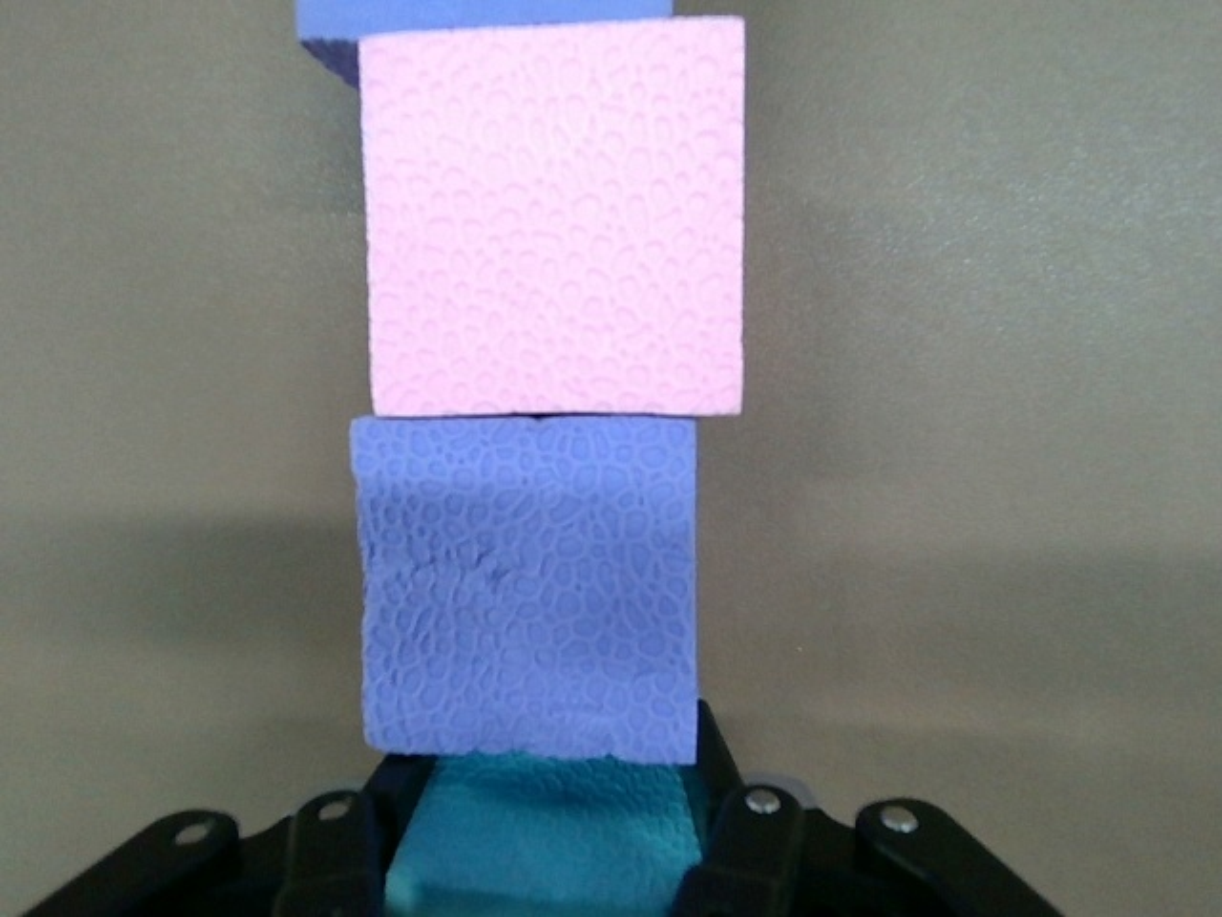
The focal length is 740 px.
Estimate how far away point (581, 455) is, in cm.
12.2
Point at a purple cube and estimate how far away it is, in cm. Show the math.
Location: (526, 585)
Edge pixels: (363, 591), (695, 591)
Apparent size = 695 − 363 = 332 px
Real size ≈ 5.7 cm
Depth = focal length × real size / apparent size = 740 × 5.7 / 332 = 12.7 cm
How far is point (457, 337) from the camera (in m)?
0.122
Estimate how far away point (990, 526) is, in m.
0.172
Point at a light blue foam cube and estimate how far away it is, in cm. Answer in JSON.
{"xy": [541, 833], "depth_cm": 12.3}
